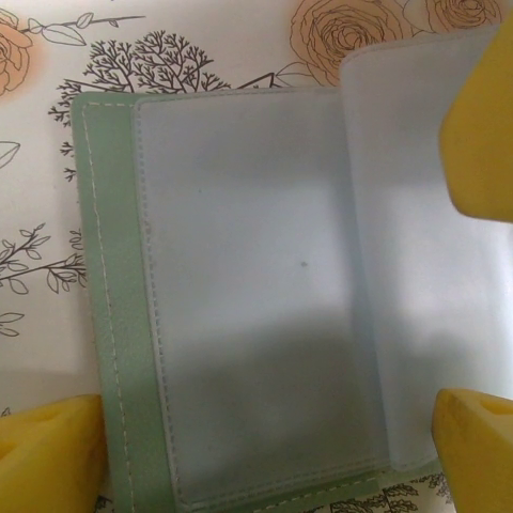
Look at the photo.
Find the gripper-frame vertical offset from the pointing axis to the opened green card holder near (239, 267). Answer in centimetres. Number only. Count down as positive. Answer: -2.6
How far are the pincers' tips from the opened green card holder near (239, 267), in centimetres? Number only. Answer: 3.3
